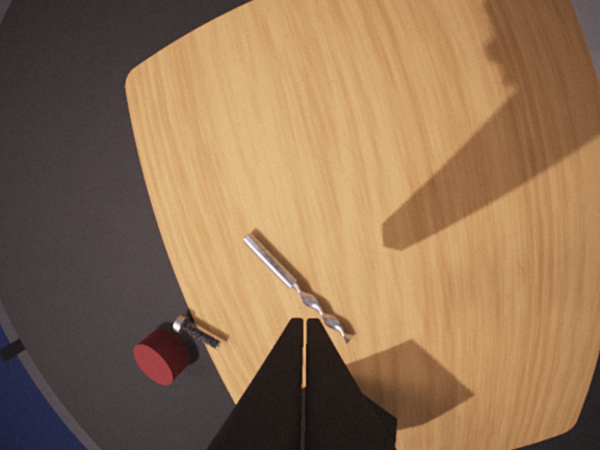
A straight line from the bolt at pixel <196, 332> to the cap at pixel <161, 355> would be 41 mm long.
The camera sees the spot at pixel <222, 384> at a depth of 236 mm.
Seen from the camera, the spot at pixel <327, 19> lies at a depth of 139 mm.
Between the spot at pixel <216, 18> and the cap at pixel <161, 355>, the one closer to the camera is the spot at pixel <216, 18>.
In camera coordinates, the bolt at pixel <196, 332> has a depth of 209 mm.
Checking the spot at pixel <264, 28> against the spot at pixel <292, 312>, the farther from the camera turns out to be the spot at pixel <292, 312>.
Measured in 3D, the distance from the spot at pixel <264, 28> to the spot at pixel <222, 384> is 272 mm.
